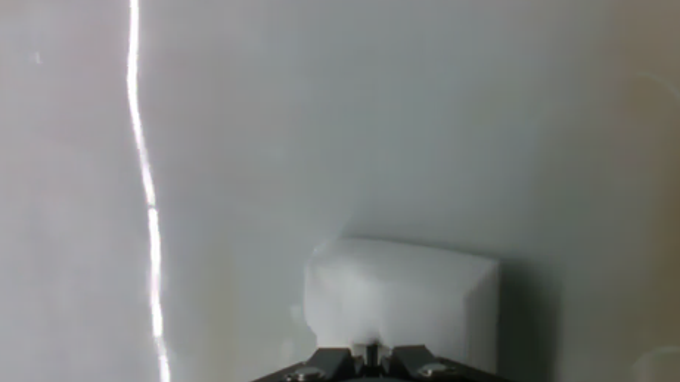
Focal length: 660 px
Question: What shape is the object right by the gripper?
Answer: It is boxy, with slightly rounded corners.

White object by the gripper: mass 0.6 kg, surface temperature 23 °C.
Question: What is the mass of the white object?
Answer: 0.6 kg

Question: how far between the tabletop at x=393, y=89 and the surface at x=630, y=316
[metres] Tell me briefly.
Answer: Around 0.118 m.

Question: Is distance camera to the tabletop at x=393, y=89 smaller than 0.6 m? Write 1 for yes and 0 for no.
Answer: 1

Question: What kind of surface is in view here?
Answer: It is a smooth, pale grey surface with a slight sheen.

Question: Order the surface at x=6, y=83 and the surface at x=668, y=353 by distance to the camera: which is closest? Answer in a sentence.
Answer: It's the surface at x=668, y=353.

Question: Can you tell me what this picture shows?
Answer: A white, blocky object sits by a black gripper on a pale, shiny surface, with a bright wavy line of light running down the left side.

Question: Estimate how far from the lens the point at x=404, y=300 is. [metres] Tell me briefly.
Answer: Somewhere near 0.229 m.

